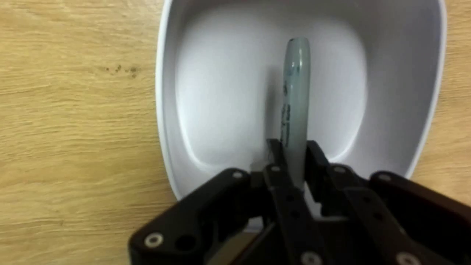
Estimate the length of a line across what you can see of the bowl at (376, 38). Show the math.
Actual size: about 17.5 cm
Edges: (156, 99), (436, 99)
Size in pixels = 436 - 156 = 280 px
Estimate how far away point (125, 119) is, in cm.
21.4
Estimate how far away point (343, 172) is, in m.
0.125
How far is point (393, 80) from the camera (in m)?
0.206
